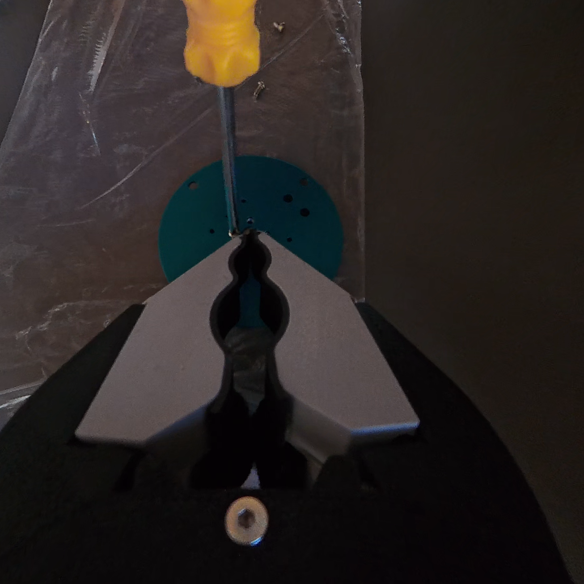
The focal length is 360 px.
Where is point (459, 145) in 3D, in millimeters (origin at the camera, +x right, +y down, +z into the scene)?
(81, -74, 184)

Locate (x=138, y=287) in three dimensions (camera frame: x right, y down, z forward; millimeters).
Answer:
(-67, -3, 148)

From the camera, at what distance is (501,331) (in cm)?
16.3

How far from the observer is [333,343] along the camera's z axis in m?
0.086

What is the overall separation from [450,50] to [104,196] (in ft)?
0.649

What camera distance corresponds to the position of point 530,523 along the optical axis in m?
0.060

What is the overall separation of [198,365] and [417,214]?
133mm

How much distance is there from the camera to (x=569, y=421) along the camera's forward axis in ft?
0.514

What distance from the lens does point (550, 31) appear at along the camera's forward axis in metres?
0.208

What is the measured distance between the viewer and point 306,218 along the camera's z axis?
157 mm

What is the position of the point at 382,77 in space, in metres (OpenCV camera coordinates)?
(0.046, -0.114, 0.189)

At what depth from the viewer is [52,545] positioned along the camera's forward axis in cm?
4.6

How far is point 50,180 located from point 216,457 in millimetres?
143

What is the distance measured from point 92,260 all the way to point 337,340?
11.8 centimetres

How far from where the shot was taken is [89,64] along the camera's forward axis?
6.75 inches

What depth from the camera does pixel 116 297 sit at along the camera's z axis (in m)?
0.146
